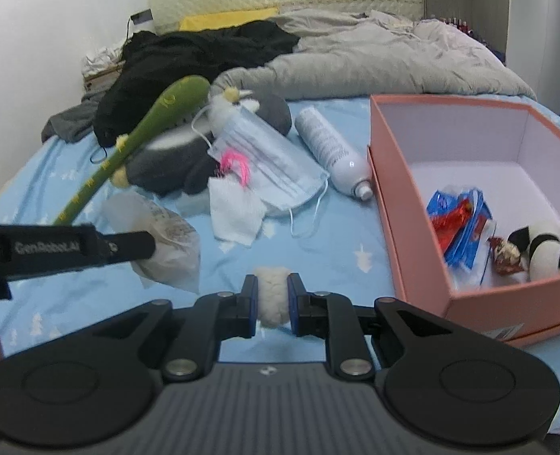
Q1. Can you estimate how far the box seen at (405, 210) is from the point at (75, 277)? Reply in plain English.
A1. My estimate is 0.424 meters.

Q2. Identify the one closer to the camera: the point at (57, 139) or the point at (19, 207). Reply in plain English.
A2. The point at (19, 207) is closest.

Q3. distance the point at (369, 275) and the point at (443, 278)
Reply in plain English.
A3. About 0.154 meters apart.

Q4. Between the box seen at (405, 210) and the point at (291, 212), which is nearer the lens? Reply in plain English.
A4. Looks like the box seen at (405, 210).

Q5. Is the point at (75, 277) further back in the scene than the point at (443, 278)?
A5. Yes.

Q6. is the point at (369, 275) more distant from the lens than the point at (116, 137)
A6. No.

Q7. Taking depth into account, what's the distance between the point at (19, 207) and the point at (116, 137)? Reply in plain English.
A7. I get 0.309 meters.

